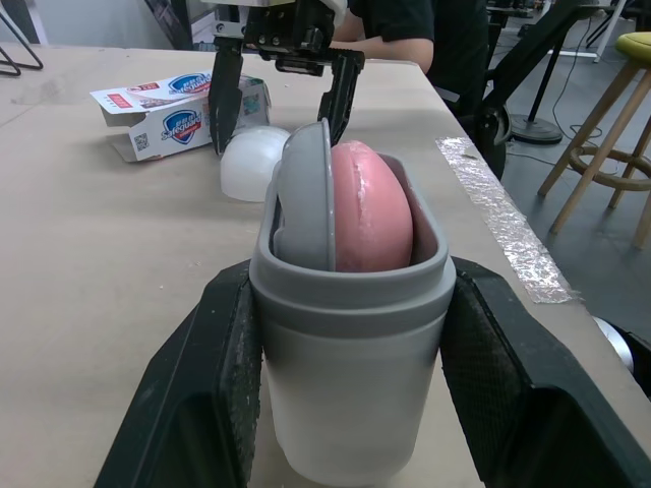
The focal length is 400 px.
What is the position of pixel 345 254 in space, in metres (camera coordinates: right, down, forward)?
(0.003, 0.002, 0.076)

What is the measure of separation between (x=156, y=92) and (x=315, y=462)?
28.7 centimetres

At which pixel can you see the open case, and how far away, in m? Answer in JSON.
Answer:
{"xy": [350, 336], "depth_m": 0.069}

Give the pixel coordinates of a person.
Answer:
[407,25]

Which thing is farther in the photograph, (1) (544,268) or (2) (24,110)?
(2) (24,110)

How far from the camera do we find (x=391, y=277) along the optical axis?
0.07m

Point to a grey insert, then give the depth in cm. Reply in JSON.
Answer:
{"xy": [306, 197], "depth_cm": 7.7}

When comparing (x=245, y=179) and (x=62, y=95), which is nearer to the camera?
(x=245, y=179)

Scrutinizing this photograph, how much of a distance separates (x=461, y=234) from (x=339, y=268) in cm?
17.9

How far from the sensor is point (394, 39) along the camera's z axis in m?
0.76

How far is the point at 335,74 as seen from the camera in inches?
9.93

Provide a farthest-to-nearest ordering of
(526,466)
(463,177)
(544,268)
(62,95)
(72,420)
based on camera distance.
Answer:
1. (62,95)
2. (463,177)
3. (544,268)
4. (72,420)
5. (526,466)

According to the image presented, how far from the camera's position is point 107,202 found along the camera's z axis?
0.787 ft

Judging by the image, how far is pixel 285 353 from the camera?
77 millimetres

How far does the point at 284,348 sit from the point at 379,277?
0.97 inches

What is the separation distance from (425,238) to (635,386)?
14.4 cm

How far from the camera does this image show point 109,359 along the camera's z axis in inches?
6.17

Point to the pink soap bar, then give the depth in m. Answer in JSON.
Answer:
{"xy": [371, 207], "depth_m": 0.078}

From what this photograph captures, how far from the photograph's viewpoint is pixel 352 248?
7.6cm

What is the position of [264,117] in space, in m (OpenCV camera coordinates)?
(-0.051, -0.102, 0.325)

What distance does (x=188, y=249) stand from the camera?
0.21 m
